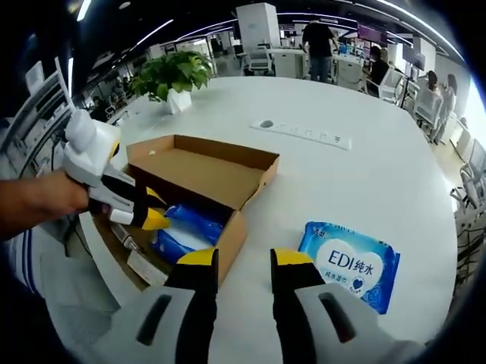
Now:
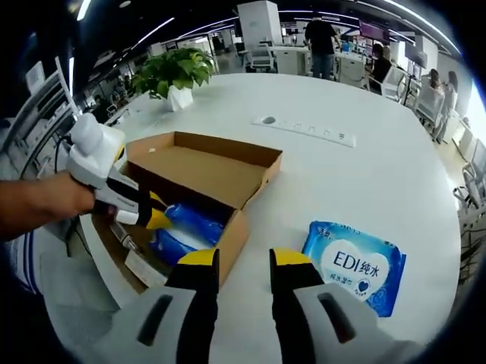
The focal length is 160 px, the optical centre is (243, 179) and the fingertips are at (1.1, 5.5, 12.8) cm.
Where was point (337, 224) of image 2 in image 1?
[331, 225]
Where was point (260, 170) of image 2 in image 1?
[257, 173]
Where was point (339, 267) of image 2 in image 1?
[334, 265]
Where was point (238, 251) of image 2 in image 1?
[237, 251]
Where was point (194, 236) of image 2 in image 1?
[195, 236]
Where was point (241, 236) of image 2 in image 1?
[239, 236]
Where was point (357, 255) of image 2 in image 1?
[351, 254]
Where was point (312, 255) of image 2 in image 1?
[307, 253]
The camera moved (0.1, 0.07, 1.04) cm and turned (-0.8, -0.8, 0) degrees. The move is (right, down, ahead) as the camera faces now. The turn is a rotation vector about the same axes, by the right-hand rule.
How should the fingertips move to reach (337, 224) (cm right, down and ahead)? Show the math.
Match in image 1: (331, 225)
Lens distortion: too large to triangulate
Estimated depth ≈ 18.4 cm
Right of the camera ≈ 12.8 cm
Down from the camera ≈ 6.2 cm
From the fingertips = (right, down, depth) - fingertips = (12.8, 6.2, 18.4) - (1.1, 5.5, 12.8) = (11.7, 0.7, 5.6) cm
Would the fingertips close on that exact spot? no
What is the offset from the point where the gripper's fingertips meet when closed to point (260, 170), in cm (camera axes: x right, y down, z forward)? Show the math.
Match in image 1: (257, 173)
Lens distortion: small
With the camera's turn undone = (257, 173) rotated by (0.8, 0.8, 0) degrees = (259, 171)
Parallax in x = 259 - 260 = -1 px, too small to triangulate
Estimated depth ≈ 29.3 cm
Right of the camera = (x - centre x) * depth / focal length = (260 - 243) * 29.3 / 160 = 3.1 cm
Down from the camera = (y - centre y) * depth / focal length = (170 - 179) * 29.3 / 160 = -1.6 cm
From the fingertips = (right, down, depth) - fingertips = (3.1, -1.6, 29.3) - (1.1, 5.5, 12.8) = (2.0, -7.1, 16.5) cm
Would the fingertips close on that exact spot? no
